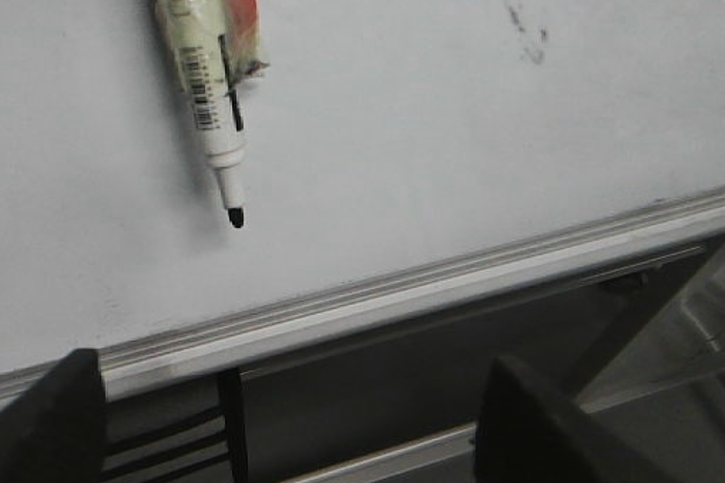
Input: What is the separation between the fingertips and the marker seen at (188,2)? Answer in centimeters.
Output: 11.3
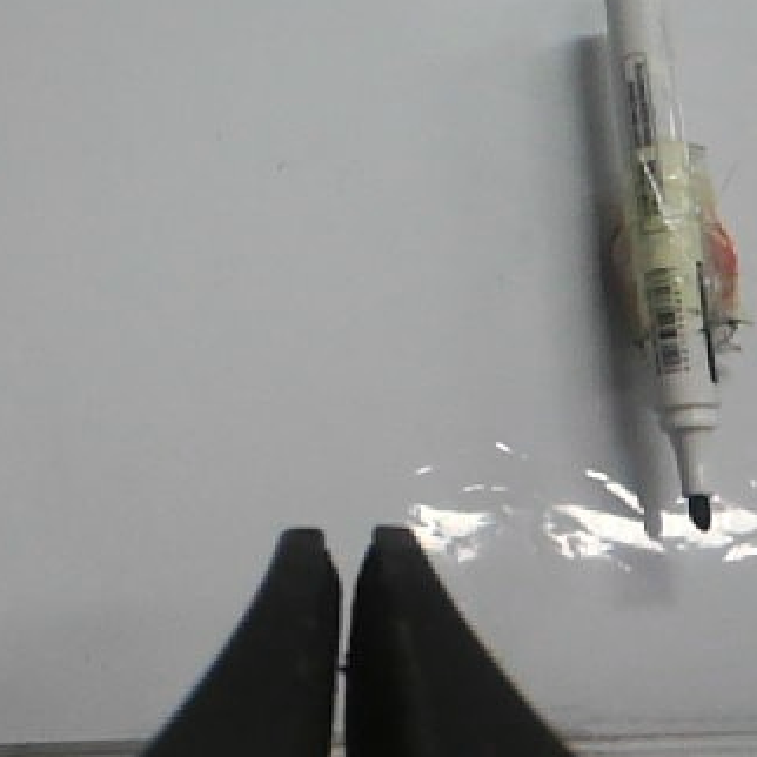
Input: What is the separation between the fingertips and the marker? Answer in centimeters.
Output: 16.8
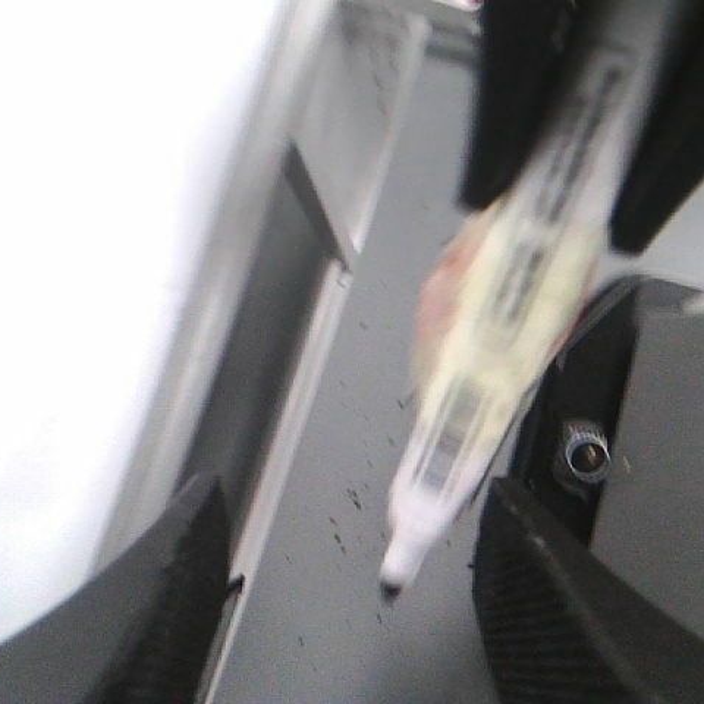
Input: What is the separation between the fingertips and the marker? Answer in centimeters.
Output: 4.5
